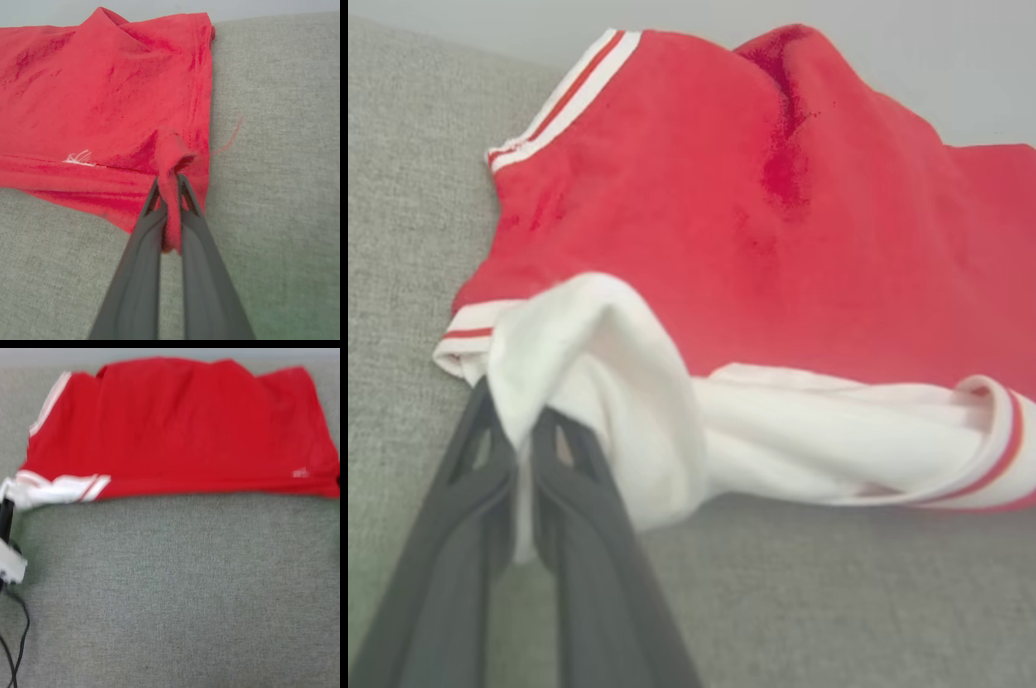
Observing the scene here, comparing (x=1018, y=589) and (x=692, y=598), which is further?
(x=1018, y=589)

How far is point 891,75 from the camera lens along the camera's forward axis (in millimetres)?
471

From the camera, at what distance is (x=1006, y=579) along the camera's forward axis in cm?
19.2

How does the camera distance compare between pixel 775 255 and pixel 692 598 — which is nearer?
pixel 692 598

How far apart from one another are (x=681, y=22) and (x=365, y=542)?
401 mm

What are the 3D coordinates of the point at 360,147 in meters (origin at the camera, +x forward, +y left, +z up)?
(0.187, 0.108, 0.066)

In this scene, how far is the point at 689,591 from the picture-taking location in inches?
5.55

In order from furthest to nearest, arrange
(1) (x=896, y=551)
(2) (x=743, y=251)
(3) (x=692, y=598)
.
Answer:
(2) (x=743, y=251) → (1) (x=896, y=551) → (3) (x=692, y=598)

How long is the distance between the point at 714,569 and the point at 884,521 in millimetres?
56

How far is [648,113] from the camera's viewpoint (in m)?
0.24

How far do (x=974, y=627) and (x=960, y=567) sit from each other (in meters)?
0.02

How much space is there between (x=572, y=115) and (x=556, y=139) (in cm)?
1.6

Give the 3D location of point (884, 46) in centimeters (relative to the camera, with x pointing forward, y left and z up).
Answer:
(45.5, -12.7, 20.2)

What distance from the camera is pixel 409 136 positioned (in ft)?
0.66

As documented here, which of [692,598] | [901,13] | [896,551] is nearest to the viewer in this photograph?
[692,598]

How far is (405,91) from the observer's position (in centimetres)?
21.9

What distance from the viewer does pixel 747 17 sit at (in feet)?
1.39

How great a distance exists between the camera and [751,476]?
0.15 m

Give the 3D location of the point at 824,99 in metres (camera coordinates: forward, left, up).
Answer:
(0.275, -0.053, 0.102)

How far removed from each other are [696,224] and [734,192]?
2.6cm

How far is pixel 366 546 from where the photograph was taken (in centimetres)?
11.5

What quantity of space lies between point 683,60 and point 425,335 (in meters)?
0.18

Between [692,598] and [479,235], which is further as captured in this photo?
[479,235]
